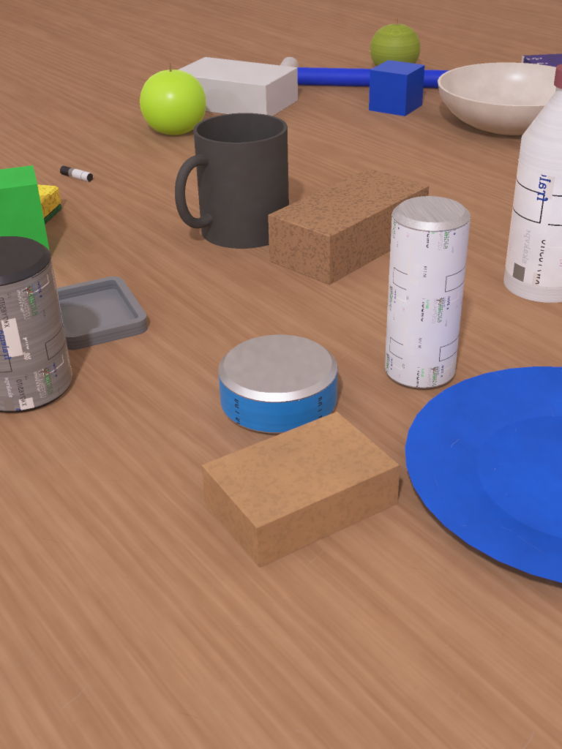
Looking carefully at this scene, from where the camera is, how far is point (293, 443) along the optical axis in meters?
0.572

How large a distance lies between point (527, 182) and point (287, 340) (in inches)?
9.63

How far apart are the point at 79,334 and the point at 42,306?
0.334 feet

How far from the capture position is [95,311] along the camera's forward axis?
0.780 m

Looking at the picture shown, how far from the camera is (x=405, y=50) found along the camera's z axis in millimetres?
1331

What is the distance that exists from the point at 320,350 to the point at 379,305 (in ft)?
0.471

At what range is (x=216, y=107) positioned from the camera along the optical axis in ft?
4.041

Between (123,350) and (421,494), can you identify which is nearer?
(421,494)

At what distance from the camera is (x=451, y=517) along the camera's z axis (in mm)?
539

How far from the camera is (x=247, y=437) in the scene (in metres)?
0.631

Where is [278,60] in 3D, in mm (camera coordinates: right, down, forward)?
(-4, -503, 1457)

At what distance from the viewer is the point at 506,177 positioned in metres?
1.020

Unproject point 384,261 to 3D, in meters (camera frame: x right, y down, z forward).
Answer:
(0.097, -0.106, 0.853)

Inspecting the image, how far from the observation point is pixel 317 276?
822 mm

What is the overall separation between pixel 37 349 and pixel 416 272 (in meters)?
0.269

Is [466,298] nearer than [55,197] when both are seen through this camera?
Yes

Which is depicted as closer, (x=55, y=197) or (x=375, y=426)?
(x=375, y=426)
